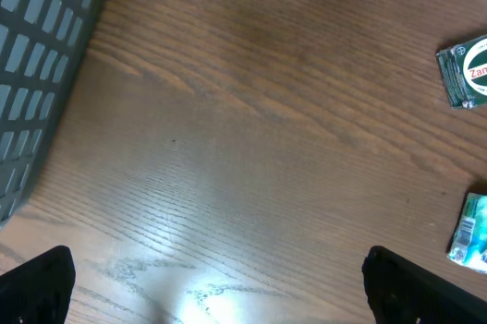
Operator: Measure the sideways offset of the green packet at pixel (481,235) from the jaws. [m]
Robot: 0.271m to the right.
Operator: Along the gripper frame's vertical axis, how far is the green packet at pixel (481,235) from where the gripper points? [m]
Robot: 0.132m down.
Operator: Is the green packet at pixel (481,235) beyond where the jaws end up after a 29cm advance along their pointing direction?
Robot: Nope.
